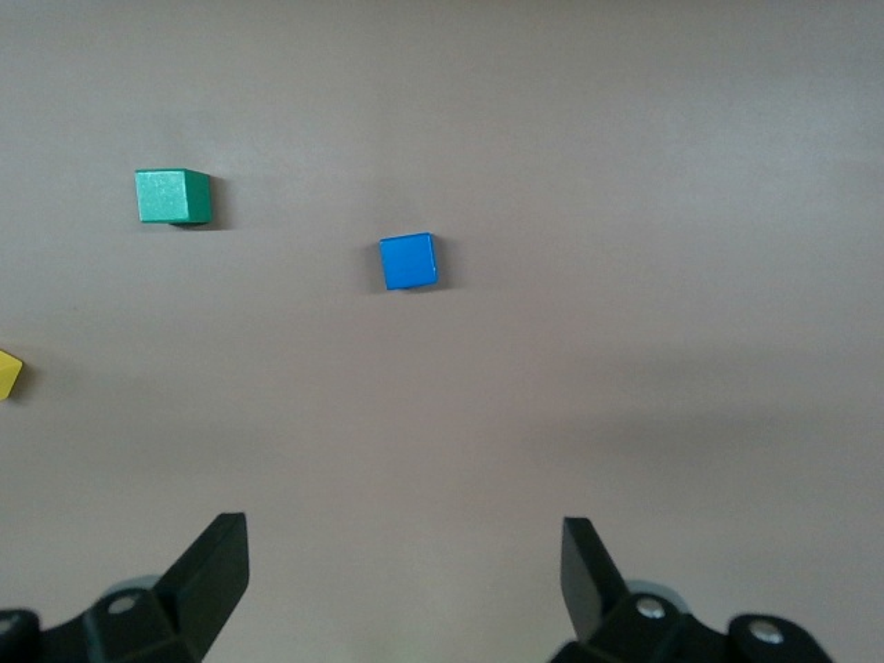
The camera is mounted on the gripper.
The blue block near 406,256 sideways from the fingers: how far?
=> Left 2.3 cm
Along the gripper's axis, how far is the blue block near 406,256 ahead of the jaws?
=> About 36.5 cm
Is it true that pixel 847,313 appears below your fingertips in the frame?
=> No
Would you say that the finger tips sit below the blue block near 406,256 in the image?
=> Yes
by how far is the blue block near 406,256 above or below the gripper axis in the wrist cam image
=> Up 9.3 cm
